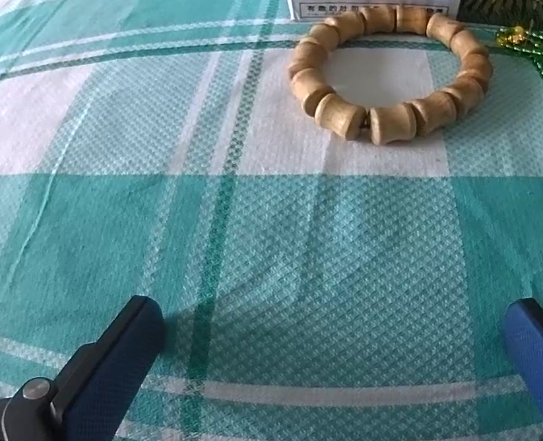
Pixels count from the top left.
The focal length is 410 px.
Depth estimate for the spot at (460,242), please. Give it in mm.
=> 119 mm
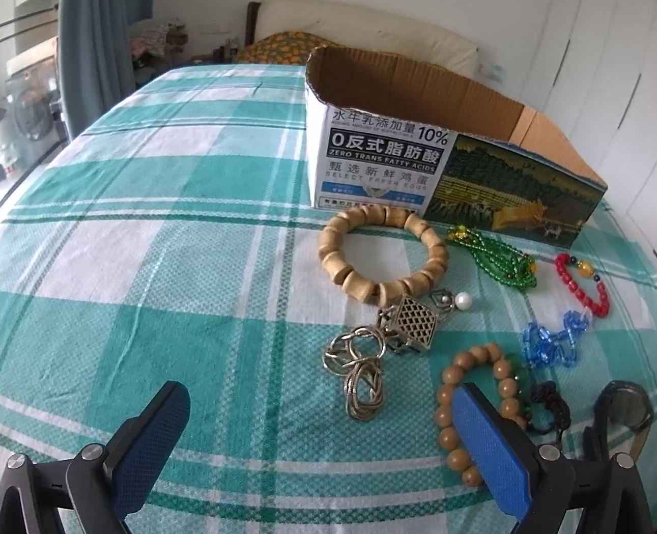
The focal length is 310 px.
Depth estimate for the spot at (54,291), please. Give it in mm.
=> 143 mm
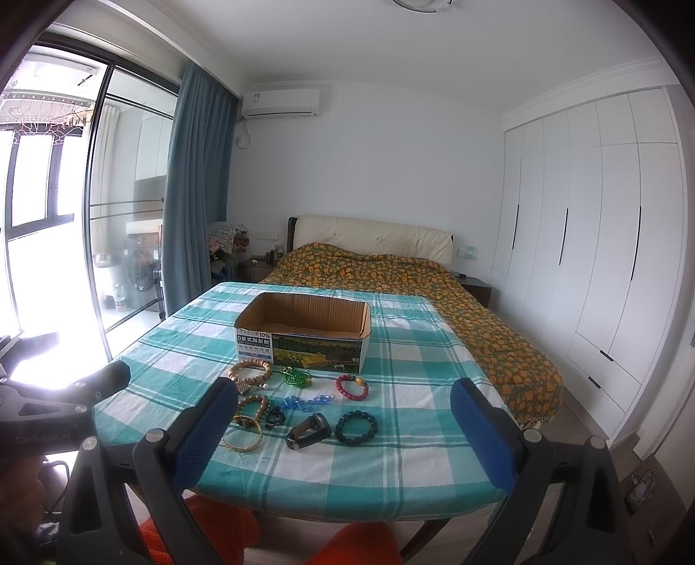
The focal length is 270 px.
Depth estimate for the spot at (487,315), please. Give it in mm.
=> 1698 mm
